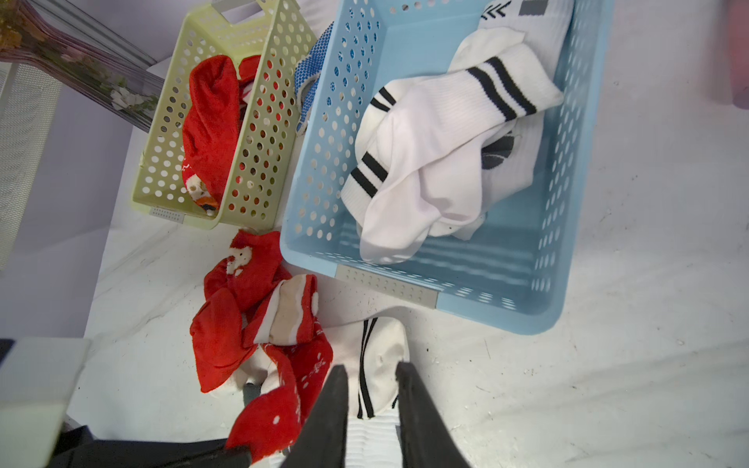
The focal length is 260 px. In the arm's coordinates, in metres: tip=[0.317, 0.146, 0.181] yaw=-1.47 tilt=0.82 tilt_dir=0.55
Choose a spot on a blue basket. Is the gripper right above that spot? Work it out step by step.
Blue basket: pixel (498, 312)
Going straight down, the gripper lands at: (447, 333)
Gap right in the picture ≈ 0.044 m
Gap up in the picture ≈ 0.021 m
Picture right, in the arm's axes = (cos(yaw), sin(yaw)) = (cos(-1.47), sin(-1.47)) = (0.101, -0.995)
Picture up, in the arm's axes = (-sin(yaw), cos(yaw)) = (0.995, 0.101)
Move = gap right · picture right + gap up · picture up = 0.044 · (0.101, -0.995) + 0.021 · (0.995, 0.101) = (0.025, -0.042) m
New position = tip + move = (0.317, 0.146) + (0.025, -0.042) = (0.342, 0.104) m
Length of the move = √(0.025² + (-0.042)²) = 0.049 m
Lined up (within 0.02 m)? 0.049 ≥ 0.02, so no
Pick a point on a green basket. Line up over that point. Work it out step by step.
Green basket: pixel (275, 121)
Going straight down, the gripper lands at: (447, 333)
Gap right in the picture ≈ -0.186 m
Gap up in the picture ≈ 0.230 m
Picture right, in the arm's axes = (cos(yaw), sin(yaw)) = (cos(-1.47), sin(-1.47)) = (0.101, -0.995)
Picture up, in the arm's axes = (-sin(yaw), cos(yaw)) = (0.995, 0.101)
Move = gap right · picture right + gap up · picture up = -0.186 · (0.101, -0.995) + 0.230 · (0.995, 0.101) = (0.210, 0.208) m
New position = tip + move = (0.317, 0.146) + (0.210, 0.208) = (0.527, 0.354) m
Length of the move = √(0.210² + 0.208²) = 0.296 m
Lined up before the move (within 0.02 m)? 0.296 ≥ 0.02, so no
